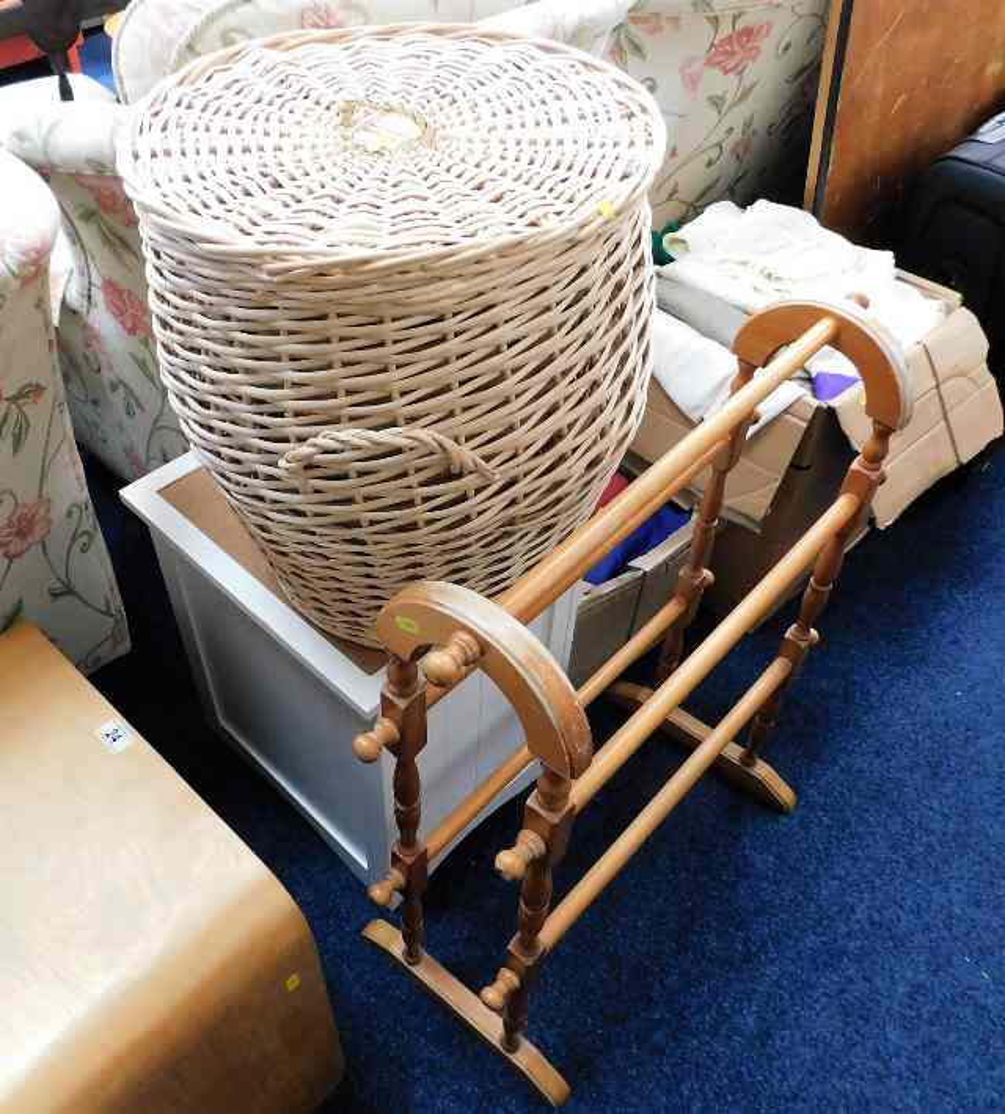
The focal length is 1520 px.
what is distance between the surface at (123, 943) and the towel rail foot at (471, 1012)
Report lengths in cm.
44.7
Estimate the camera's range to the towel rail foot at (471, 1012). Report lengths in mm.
1689
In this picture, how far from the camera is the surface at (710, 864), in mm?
1882
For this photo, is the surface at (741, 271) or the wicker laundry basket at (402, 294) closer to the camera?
wicker laundry basket at (402, 294)
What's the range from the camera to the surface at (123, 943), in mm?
1412
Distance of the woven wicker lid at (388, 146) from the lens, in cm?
134.5
